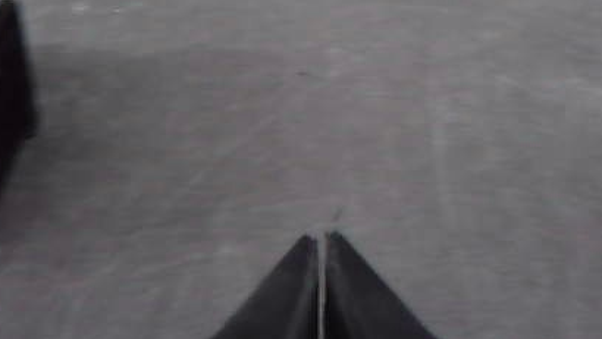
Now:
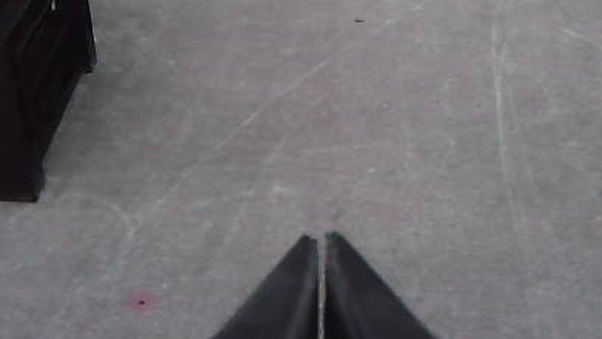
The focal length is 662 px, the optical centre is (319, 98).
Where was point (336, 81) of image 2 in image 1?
[283, 136]
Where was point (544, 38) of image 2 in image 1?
[480, 86]
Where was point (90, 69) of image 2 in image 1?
[32, 135]
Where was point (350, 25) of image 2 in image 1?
[294, 79]
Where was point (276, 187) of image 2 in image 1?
[225, 248]
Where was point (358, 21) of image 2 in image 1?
[302, 74]
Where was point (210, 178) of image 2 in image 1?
[158, 242]
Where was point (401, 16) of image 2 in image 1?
[344, 68]
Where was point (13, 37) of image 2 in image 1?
out of view
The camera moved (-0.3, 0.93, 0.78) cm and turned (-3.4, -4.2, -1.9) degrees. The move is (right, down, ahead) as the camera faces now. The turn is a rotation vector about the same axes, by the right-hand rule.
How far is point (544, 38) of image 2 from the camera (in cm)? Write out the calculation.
Match in image 1: (480, 86)
Lens distortion: small
Without the rotation = (480, 86) rotated by (3.4, 4.2, 1.9) degrees = (534, 52)
Parallax in y = 52 - 38 = 14 px
Pixels from centre = 52 - 98 = -46 px
Depth = (focal length × move down - pixels from centre × move ahead) / parallax = (662 × 0.93 - (-46) × 0.78) / 14 = (615.66 - (-35.88)) / 14 = 651.54 / 14 = 46.5 cm
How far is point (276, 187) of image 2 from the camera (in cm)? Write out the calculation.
Match in image 1: (225, 248)
Lens distortion: small
Without the rotation = (225, 248) rotated by (3.4, 4.2, 1.9) degrees = (271, 204)
Parallax in y = 204 - 187 = 17 px
Pixels from centre = 204 - 98 = 106 px
Depth = (focal length × move down - pixels from centre × move ahead) / parallax = (662 × 0.93 - 106 × 0.78) / 17 = (615.66 - 82.68) / 17 = 532.98 / 17 = 31.4 cm
